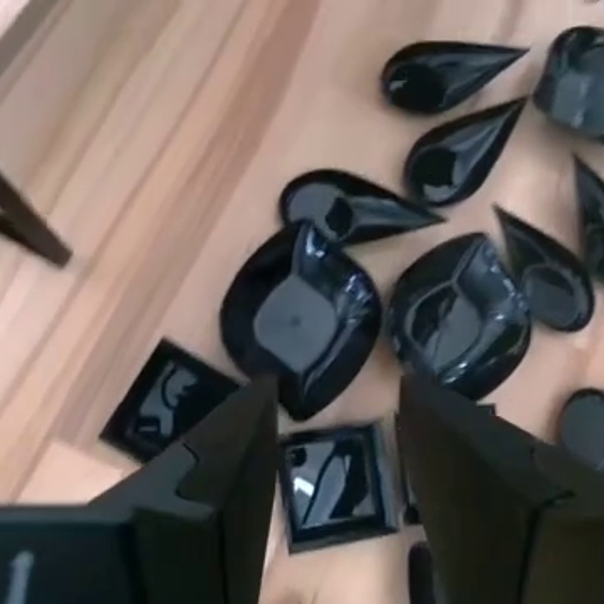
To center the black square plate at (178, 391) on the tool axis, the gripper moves 7.3 cm left and 8.9 cm down.
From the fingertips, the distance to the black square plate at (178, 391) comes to 20.1 cm.
